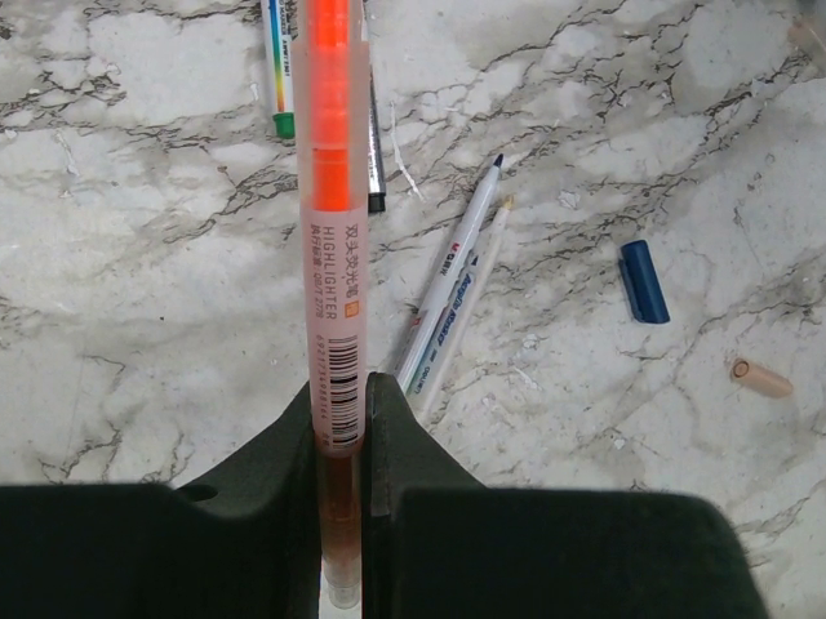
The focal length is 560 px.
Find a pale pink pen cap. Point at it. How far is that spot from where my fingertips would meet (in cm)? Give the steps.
Where the fingertips would meet: at (351, 386), depth ≈ 14.9 cm
Pale pink pen cap: at (760, 378), depth ≈ 28.6 cm
Forward = object depth − fingertip depth = 28.6 − 14.9 = 13.7 cm
Right of the fingertips ≈ 20.4 cm
Down from the fingertips ≈ 1.3 cm
Straight-line distance = √(forward² + right² + down²) = √(13.7² + 20.4² + 1.3²) = 24.6 cm
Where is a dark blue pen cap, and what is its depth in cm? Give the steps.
Location: (643, 280)
Edges: (628, 242), (653, 324)
Size in pixels = √((653 − 628)² + (324 − 242)²) = 86 px
Real size ≈ 4.1 cm
Distance = focal length × real size / size in pixels = 560 × 4.1 / 86 = 26.7 cm
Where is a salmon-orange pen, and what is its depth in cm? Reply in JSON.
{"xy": [331, 194], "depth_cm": 7.7}
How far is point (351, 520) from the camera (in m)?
0.10
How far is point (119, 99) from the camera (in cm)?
21.0
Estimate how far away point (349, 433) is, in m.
0.10
